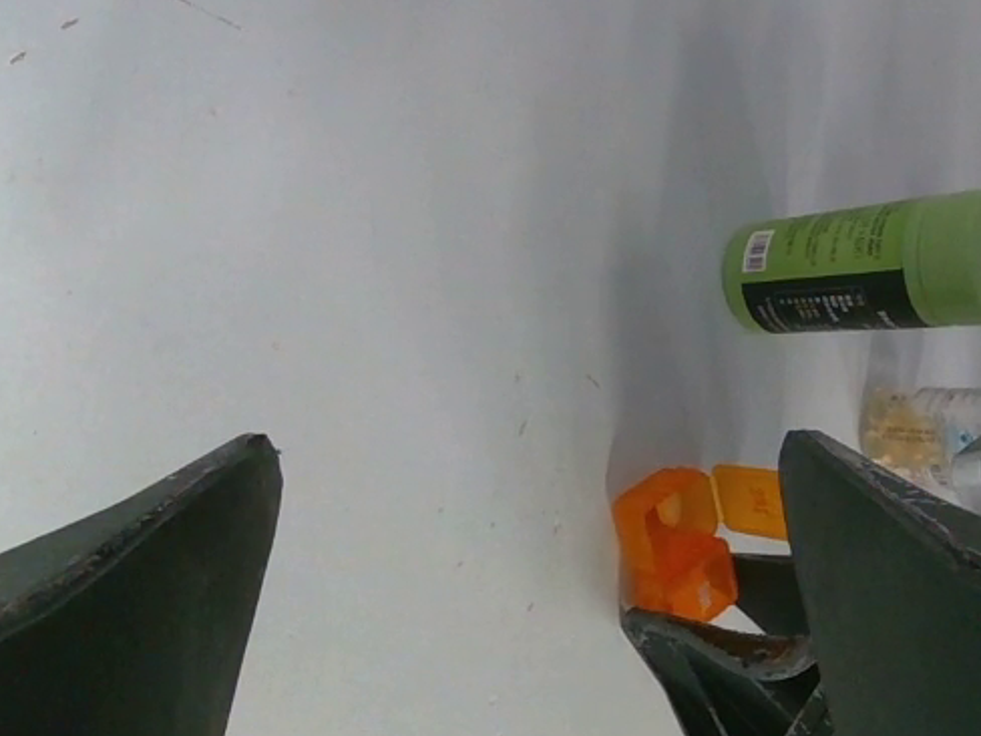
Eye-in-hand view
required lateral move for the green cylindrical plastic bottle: right
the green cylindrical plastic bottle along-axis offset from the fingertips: 14.3cm
